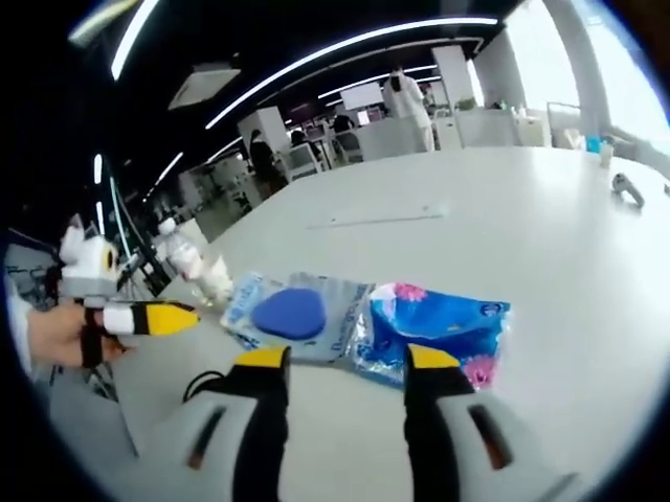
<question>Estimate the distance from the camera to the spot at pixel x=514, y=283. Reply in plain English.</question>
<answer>0.19 m.</answer>
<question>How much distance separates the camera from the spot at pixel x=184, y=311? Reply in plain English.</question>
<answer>Maybe 0.15 m.</answer>
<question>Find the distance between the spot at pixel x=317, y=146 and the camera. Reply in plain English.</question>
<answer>Around 3.02 m.</answer>
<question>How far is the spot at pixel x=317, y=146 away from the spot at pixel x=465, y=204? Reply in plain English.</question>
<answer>roughly 3.11 m</answer>
